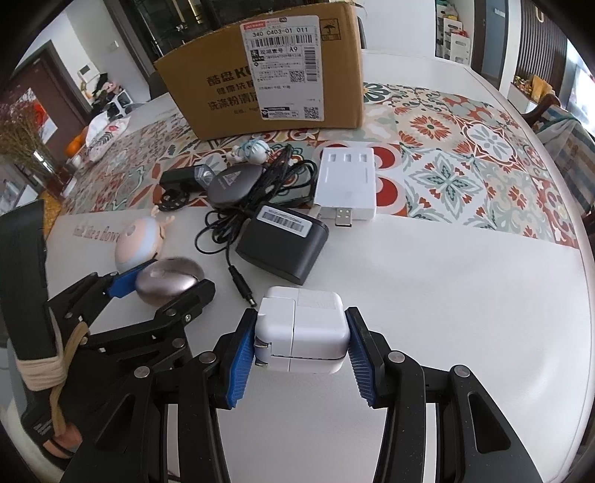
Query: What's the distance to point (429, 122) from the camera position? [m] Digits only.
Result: 0.223
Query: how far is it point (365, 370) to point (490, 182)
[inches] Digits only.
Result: 9.1
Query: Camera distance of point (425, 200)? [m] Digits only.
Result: 0.176
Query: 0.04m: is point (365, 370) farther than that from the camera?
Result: Yes
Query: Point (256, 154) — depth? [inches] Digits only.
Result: 8.4
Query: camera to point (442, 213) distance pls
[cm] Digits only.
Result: 16.7
